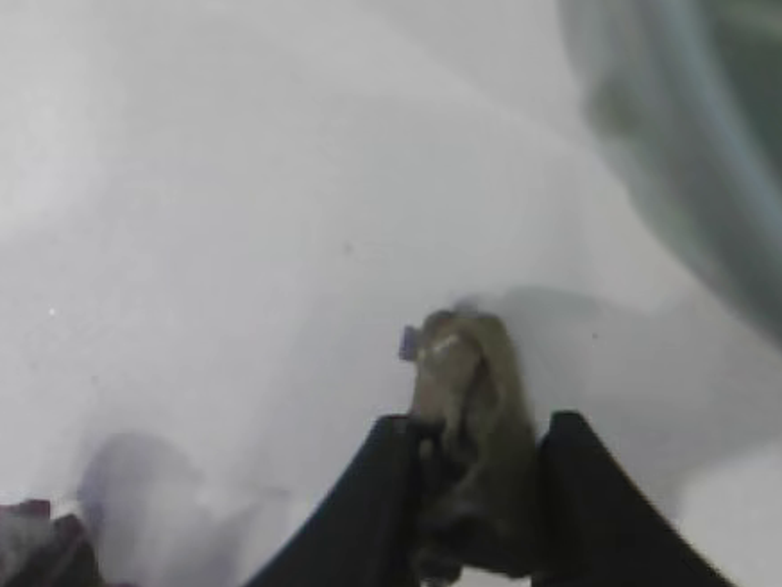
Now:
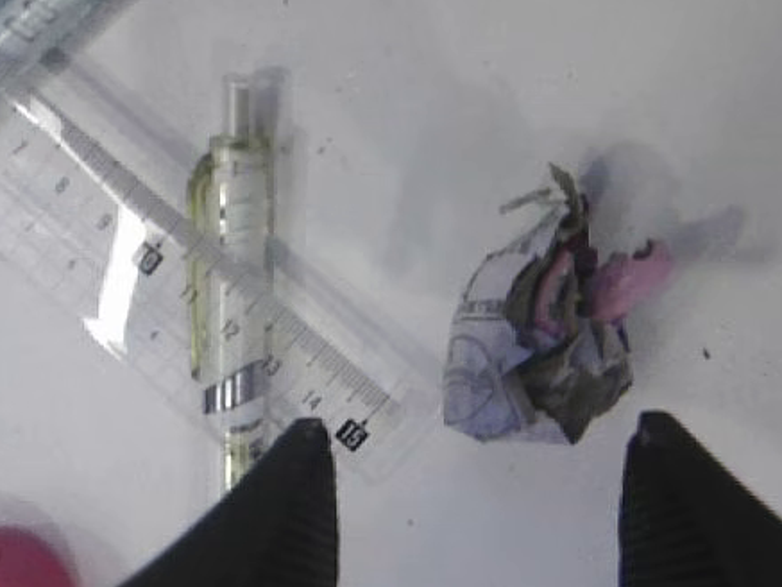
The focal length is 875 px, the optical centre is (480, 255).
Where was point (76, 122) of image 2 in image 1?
out of view
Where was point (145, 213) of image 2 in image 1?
out of view
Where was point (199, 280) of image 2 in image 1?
out of view
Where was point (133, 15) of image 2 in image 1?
out of view
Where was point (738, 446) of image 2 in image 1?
out of view
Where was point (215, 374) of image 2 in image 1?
out of view
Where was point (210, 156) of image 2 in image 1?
out of view
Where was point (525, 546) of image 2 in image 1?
out of view
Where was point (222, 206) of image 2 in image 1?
out of view
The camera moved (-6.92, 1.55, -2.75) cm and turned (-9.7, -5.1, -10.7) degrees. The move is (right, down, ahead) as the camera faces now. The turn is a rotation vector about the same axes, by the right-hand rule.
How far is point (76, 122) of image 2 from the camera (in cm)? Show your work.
Same point in image 1: out of view, so can't triangulate
Depth by eye ≈ 16.8 cm
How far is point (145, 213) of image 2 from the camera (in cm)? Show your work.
Same point in image 1: out of view, so can't triangulate
Depth by eye ≈ 16.7 cm
